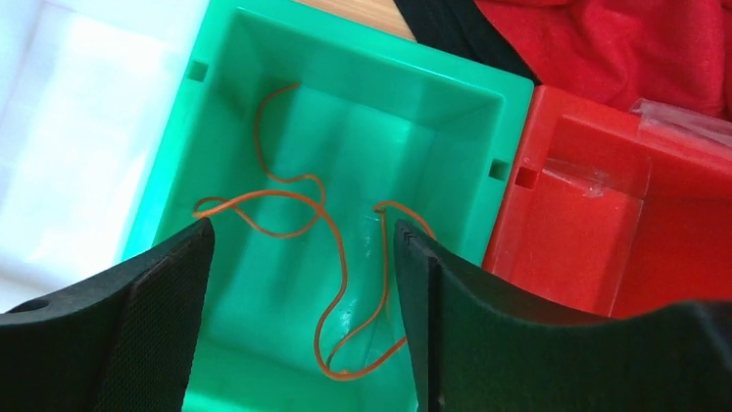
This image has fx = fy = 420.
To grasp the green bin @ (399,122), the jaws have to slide right.
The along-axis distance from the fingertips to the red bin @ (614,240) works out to 3.7 centimetres.
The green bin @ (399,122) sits 22.3 centimetres from the camera.
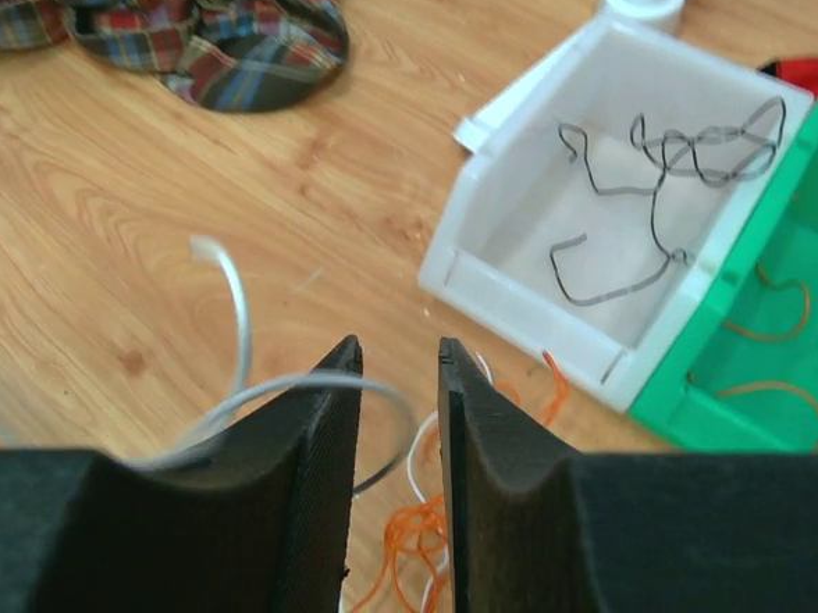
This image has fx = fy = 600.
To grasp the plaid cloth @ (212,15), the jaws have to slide left.
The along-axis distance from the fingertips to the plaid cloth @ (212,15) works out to 32.6 centimetres.
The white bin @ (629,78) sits 34.4 centimetres from the camera.
